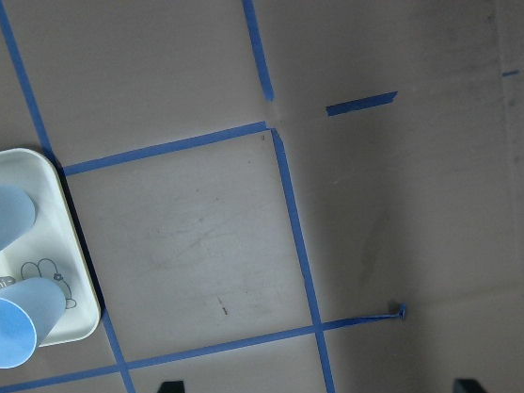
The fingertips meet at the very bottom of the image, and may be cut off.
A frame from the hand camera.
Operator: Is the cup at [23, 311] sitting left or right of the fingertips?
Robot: left
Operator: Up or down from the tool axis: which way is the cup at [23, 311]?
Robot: down
